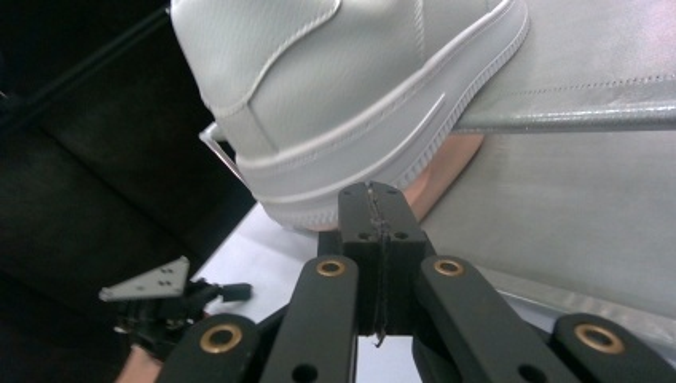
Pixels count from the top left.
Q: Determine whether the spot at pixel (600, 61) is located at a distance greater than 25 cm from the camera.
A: no
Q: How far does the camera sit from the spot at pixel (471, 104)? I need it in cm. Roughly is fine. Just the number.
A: 19
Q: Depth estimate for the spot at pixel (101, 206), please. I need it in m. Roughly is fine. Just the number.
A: 1.17
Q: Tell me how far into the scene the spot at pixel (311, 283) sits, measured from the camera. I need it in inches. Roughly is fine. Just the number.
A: 3
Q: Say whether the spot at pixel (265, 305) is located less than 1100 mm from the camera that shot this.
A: yes
